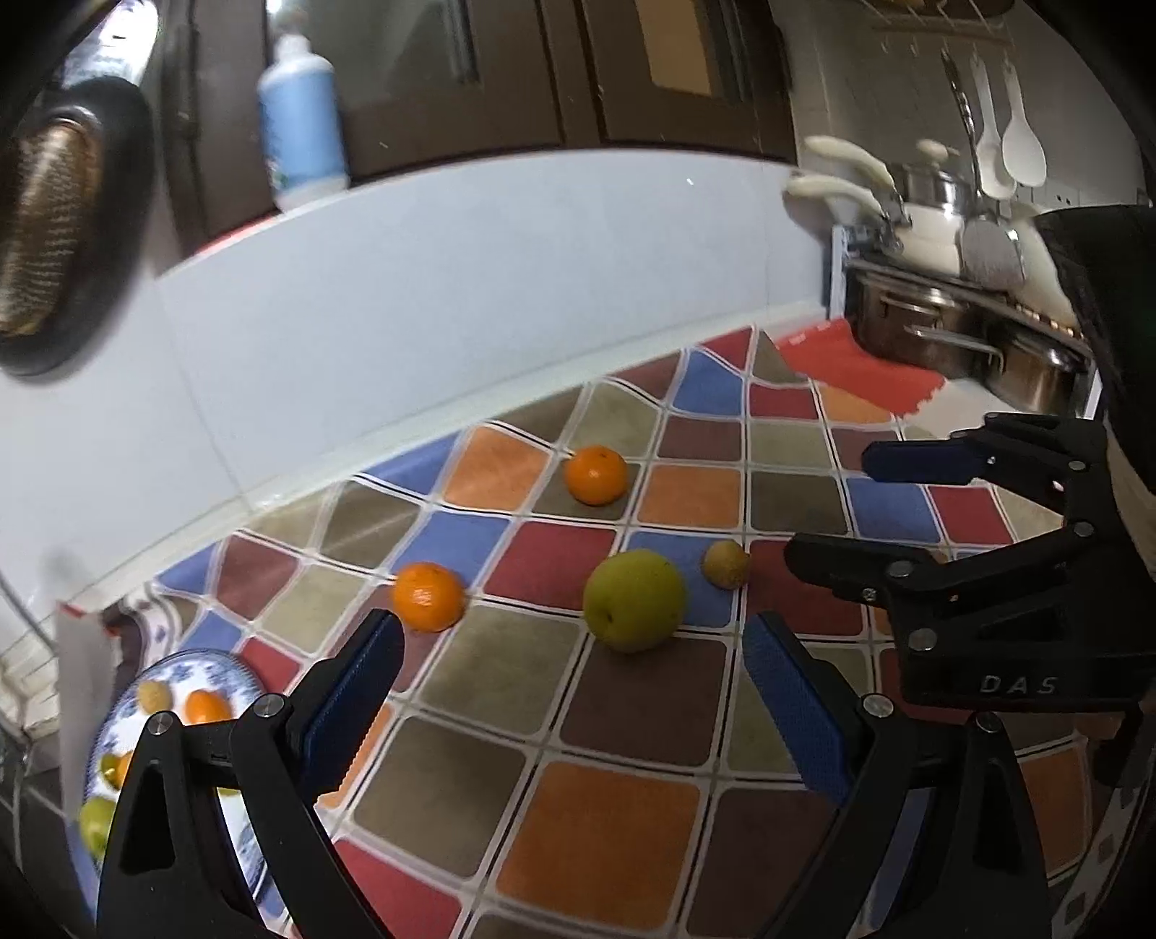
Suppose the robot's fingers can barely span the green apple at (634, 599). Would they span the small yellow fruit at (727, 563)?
yes
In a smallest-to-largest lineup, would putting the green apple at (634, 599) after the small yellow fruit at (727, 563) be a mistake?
no
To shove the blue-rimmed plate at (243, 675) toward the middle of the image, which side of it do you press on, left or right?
left
